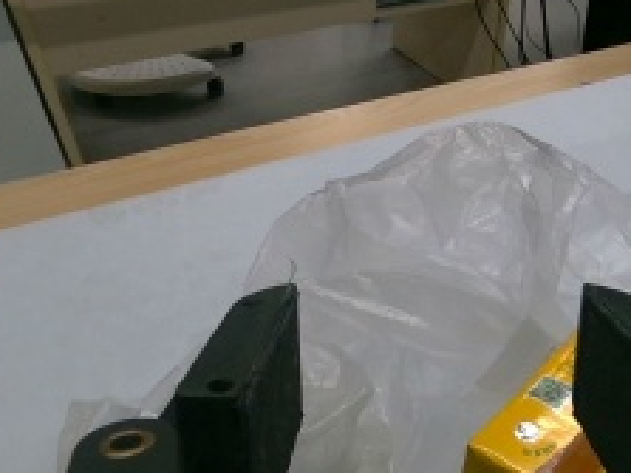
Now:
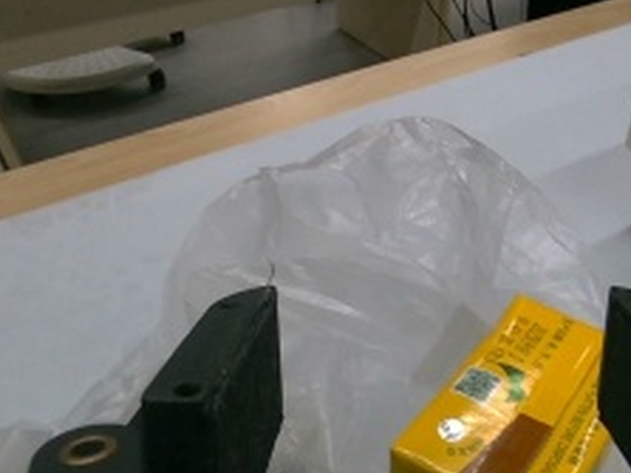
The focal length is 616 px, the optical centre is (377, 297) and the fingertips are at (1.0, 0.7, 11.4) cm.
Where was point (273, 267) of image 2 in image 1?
[341, 279]
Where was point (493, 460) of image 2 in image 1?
[566, 463]
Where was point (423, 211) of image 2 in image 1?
[486, 217]
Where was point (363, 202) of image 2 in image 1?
[426, 211]
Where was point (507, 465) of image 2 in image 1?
[580, 469]
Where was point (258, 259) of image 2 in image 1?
[327, 271]
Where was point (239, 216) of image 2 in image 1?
[308, 229]
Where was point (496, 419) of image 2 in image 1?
[569, 425]
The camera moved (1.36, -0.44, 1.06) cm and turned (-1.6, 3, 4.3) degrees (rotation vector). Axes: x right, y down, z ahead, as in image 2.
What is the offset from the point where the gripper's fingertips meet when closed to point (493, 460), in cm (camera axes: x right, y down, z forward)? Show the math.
Same point in image 1: (566, 463)
Lens distortion: small
Corrected for the turn = (566, 463) rotated by (1.6, -3, -4.3) degrees = (541, 429)
Shift in x = 541 - 493 = 48 px
Pixels from centre = 541 - 377 = 164 px
Depth = (focal length * move right - pixels from centre * move ahead) / shift = (616 * 1.36 - 164 * 1.06) / 48 = (837.76 - 173.84) / 48 = 663.92 / 48 = 13.8 cm
Right of the camera = (x - centre x) * depth / focal length = (493 - 377) * 13.8 / 616 = 2.6 cm
Down from the camera = (y - centre y) * depth / focal length = (460 - 297) * 13.8 / 616 = 3.7 cm
From the fingertips = (right, down, depth) - fingertips = (2.6, 3.7, 13.8) - (1.0, 0.7, 11.4) = (1.6, 3.0, 2.4) cm
Between the fingers? no
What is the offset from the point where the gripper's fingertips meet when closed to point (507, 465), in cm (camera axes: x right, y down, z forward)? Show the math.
Same point in image 1: (580, 469)
Lens distortion: small
Corrected for the turn = (580, 469) rotated by (1.6, -3, -4.3) degrees = (555, 434)
Shift in x = 555 - 507 = 48 px
Pixels from centre = 555 - 377 = 178 px
Depth = (focal length * move right - pixels from centre * move ahead) / shift = (616 * 1.36 - 178 * 1.06) / 48 = (837.76 - 188.68) / 48 = 649.08 / 48 = 13.5 cm
Right of the camera = (x - centre x) * depth / focal length = (507 - 377) * 13.5 / 616 = 2.8 cm
Down from the camera = (y - centre y) * depth / focal length = (465 - 297) * 13.5 / 616 = 3.7 cm
From the fingertips = (right, down, depth) - fingertips = (2.8, 3.7, 13.5) - (1.0, 0.7, 11.4) = (1.8, 3.0, 2.1) cm
Between the fingers? no
